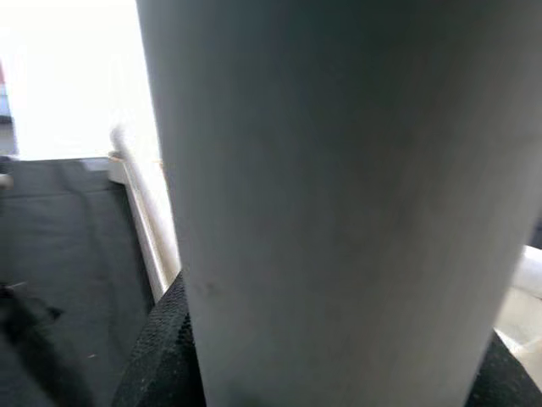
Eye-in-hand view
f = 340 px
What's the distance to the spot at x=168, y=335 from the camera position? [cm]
6.6 cm.

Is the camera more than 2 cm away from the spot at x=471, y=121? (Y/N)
Y.

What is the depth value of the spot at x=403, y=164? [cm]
4.1 cm.

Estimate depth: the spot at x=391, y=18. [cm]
3.4 cm.

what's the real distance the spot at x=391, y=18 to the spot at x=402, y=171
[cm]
1.7 cm.

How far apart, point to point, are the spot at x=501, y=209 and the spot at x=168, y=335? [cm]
6.0 cm.

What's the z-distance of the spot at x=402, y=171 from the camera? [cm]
4.1 cm.

